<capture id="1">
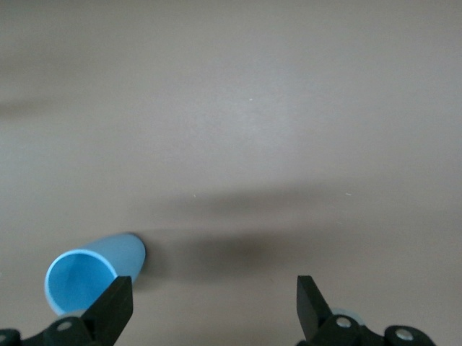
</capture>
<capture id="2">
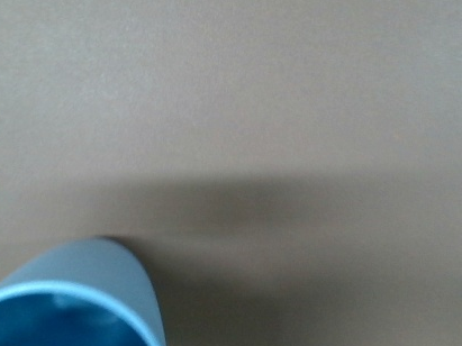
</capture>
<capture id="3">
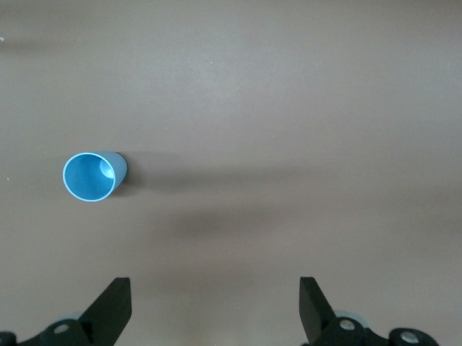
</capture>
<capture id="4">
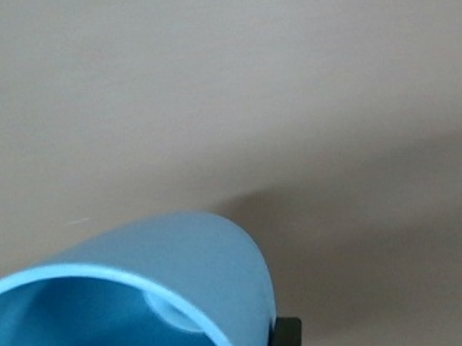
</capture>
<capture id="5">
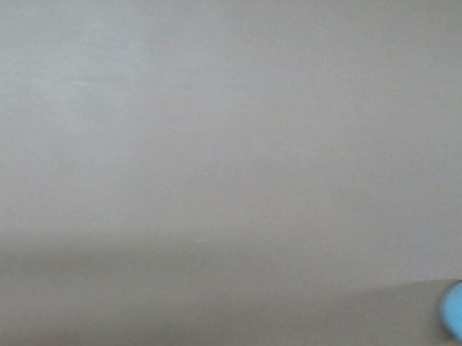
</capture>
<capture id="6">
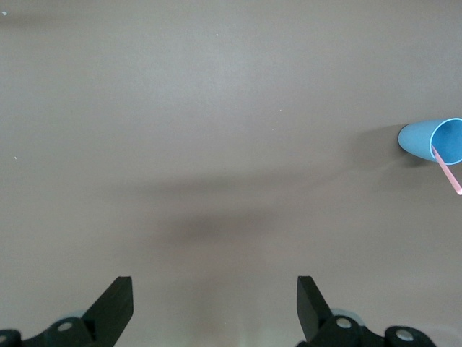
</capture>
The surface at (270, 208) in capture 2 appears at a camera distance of 23.9 centimeters.
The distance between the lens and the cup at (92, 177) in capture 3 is 50.8 centimeters.
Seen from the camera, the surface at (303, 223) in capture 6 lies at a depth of 58.1 centimeters.
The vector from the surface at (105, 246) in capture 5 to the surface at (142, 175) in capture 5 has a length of 7.1 centimeters.
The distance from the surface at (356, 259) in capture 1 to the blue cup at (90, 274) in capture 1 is 34.1 centimeters.
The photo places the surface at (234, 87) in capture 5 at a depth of 55.9 centimeters.
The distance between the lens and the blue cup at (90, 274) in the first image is 34.5 centimeters.
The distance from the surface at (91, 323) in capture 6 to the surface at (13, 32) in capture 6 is 55.4 centimeters.
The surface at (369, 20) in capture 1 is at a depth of 33.2 centimeters.
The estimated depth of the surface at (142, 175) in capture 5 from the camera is 54.4 centimeters.
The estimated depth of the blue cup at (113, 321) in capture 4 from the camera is 19.5 centimeters.
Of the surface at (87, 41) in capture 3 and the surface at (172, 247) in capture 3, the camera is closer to the surface at (87, 41) in capture 3.
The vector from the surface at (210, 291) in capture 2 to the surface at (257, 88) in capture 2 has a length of 11.3 centimeters.
